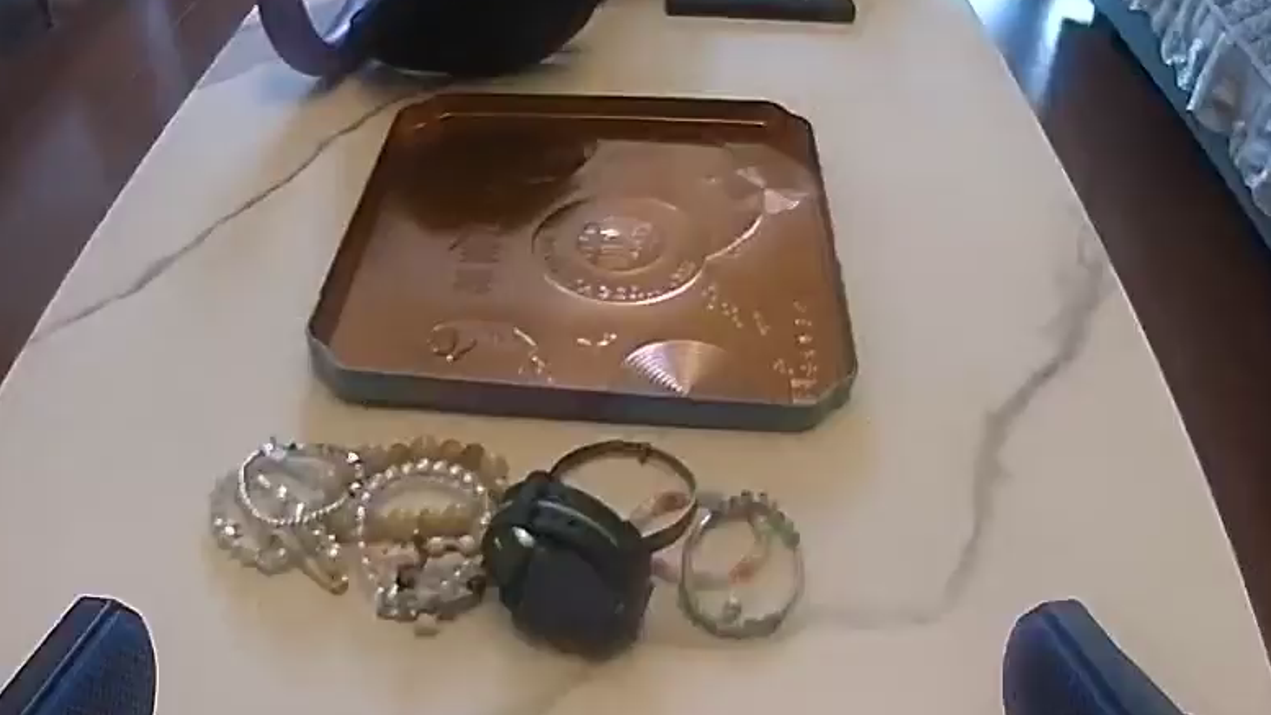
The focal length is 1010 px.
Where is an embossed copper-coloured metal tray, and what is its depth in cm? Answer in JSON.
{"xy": [612, 259], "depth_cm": 52.1}
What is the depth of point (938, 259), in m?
0.526
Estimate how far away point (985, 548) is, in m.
0.386
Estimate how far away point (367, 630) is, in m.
0.361
